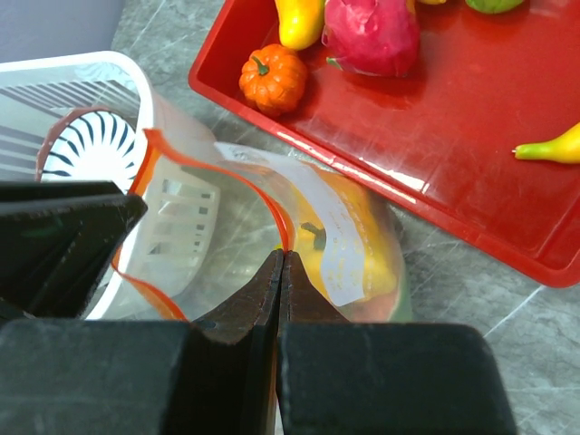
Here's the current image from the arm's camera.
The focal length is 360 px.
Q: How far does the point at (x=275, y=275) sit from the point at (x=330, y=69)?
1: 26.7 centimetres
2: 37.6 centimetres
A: 2
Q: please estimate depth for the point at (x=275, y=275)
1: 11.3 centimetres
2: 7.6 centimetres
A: 1
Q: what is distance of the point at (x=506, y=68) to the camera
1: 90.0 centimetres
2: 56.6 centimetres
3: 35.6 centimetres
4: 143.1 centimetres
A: 3
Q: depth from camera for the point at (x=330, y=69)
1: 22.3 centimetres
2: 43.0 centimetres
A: 2
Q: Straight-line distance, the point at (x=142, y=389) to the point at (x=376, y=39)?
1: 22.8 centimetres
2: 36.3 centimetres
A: 2
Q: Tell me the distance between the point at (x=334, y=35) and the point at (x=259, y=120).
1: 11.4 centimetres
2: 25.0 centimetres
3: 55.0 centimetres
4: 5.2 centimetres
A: 1
